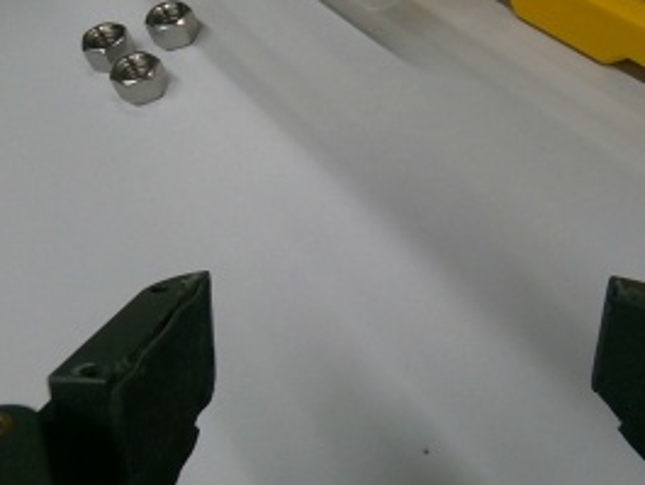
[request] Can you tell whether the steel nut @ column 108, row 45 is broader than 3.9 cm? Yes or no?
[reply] No
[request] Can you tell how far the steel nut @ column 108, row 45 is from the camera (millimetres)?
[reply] 244 mm from the camera.
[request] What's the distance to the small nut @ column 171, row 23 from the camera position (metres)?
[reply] 0.247 m, roughly.
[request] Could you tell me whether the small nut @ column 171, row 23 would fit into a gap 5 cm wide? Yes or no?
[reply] Yes
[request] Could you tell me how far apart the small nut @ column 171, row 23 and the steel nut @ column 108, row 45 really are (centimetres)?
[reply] Around 3.1 cm, point to point.
